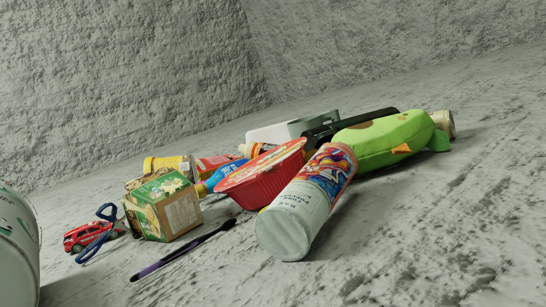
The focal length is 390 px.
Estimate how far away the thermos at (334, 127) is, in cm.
85.8
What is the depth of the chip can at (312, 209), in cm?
53.3
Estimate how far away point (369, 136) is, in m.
0.657
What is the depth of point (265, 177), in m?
0.679
